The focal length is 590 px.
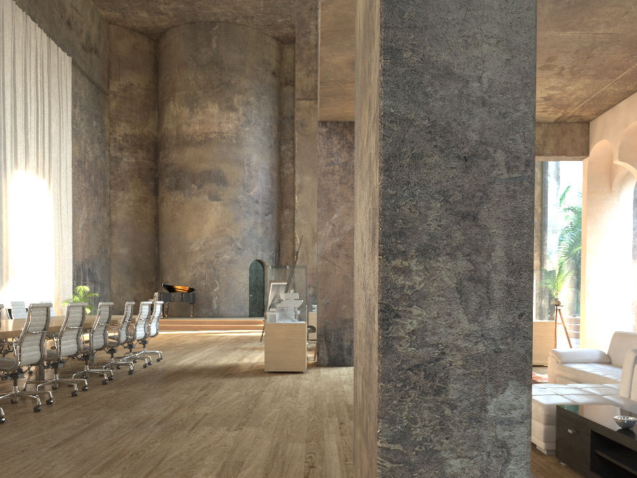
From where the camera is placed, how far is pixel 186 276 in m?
22.9

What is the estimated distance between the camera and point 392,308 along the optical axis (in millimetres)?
1694

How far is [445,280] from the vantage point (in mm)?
1702

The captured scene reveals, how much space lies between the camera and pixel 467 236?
5.63 ft

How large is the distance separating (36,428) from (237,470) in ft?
7.09

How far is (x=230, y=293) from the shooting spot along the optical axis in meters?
22.8

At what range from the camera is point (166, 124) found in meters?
24.2

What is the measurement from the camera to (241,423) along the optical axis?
4932 millimetres

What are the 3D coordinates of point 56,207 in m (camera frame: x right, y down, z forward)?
(-7.87, -0.93, 18.12)

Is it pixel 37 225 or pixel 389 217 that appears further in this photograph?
pixel 37 225

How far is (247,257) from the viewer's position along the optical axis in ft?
76.2

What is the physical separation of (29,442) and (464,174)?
3.96m

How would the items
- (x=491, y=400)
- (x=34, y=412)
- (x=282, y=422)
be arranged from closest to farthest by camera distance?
1. (x=491, y=400)
2. (x=282, y=422)
3. (x=34, y=412)

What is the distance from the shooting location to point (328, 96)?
27.8 feet

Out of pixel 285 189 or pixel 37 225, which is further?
pixel 285 189

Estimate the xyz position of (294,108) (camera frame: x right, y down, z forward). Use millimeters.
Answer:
(-989, -5306, 25354)

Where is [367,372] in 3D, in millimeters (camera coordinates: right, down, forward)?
(170, 459, 2017)

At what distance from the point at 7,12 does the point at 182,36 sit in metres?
8.75

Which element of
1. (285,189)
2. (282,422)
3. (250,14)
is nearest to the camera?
(282,422)

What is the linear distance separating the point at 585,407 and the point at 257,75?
22.1 m

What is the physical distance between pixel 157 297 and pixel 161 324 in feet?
3.96

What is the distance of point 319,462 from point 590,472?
64.2 inches

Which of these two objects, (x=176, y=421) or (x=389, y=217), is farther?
(x=176, y=421)
